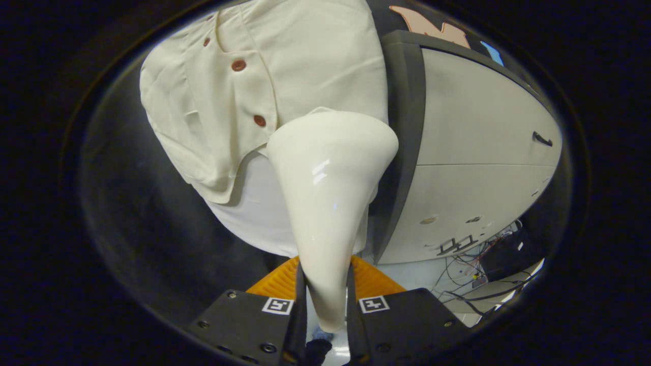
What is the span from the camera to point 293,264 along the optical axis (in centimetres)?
11.5

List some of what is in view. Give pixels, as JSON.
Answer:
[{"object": "black box", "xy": [501, 256]}, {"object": "white cabinet", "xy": [478, 152]}, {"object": "hanging cream shirt", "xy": [305, 66]}, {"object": "white under-layer", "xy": [254, 213]}, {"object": "glossy cream garment steamer", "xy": [328, 173]}, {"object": "small dark handle", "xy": [541, 139]}]

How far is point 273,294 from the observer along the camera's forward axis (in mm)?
73

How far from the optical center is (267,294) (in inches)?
2.82

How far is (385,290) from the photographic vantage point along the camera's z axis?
0.076 m
